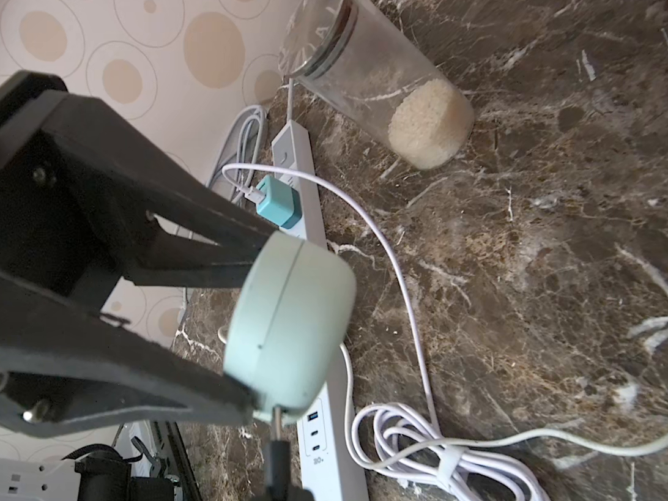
The span of the green case at column 288, row 329 from edge to edge is 25 millimeters.
